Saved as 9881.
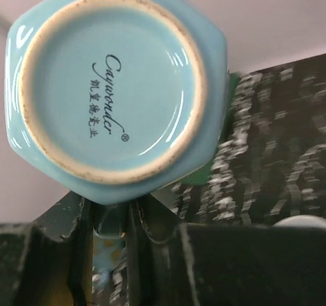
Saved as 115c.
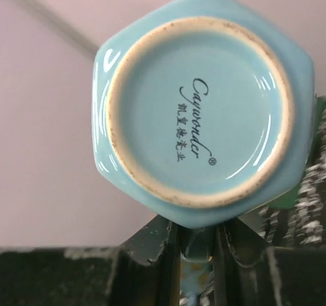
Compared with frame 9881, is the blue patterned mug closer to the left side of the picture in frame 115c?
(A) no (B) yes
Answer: A
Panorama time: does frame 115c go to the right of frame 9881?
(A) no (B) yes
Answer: A
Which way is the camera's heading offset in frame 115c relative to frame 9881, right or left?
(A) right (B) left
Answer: B
